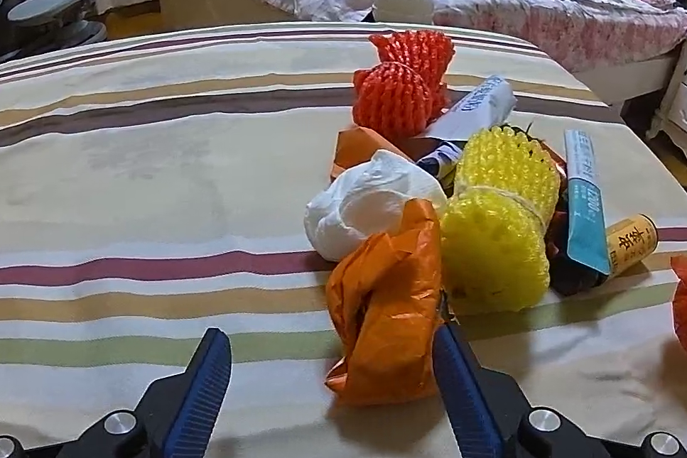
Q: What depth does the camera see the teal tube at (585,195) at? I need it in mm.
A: 176 mm
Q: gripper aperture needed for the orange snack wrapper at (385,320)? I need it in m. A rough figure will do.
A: 0.04 m
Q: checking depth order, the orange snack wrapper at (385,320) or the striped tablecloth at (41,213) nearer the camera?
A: The orange snack wrapper
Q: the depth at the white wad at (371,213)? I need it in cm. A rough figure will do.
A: 16 cm
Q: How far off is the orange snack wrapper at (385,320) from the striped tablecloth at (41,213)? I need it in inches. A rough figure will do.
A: 7 in
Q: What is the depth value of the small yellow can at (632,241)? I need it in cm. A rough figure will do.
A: 17 cm
